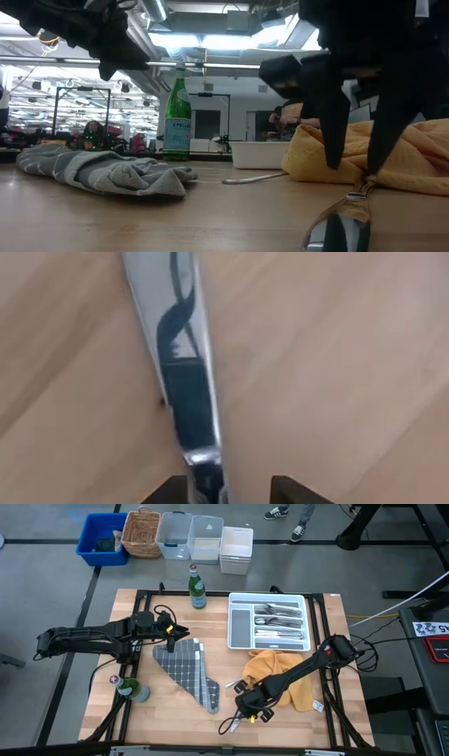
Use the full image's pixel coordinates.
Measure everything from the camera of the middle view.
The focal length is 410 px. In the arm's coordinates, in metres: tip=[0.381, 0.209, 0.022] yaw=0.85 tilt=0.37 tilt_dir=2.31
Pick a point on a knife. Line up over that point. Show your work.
Knife: at (173, 343)
Going straight down, the gripper lands at: (221, 491)
Gap right in the picture ~ -0.015 m
Gap up in the picture ~ 0.046 m
Picture right, in the arm's axes = (cos(yaw), sin(yaw)) = (cos(0.85), sin(0.85)) = (0.660, 0.751)
Picture up, in the arm's axes = (-sin(yaw), cos(yaw)) = (-0.751, 0.660)
Move = gap right * picture right + gap up * picture up = -0.015 * (0.660, 0.751) + 0.046 * (-0.751, 0.660) = (-0.044, 0.019) m
Goal = tip + move = (0.381, 0.209) + (-0.044, 0.019) = (0.337, 0.228) m
Length of the move = sqrt((-0.044)**2 + 0.019**2) = 0.048 m
Lined up already (within 0.02 m)? 0.048 >= 0.02, so no
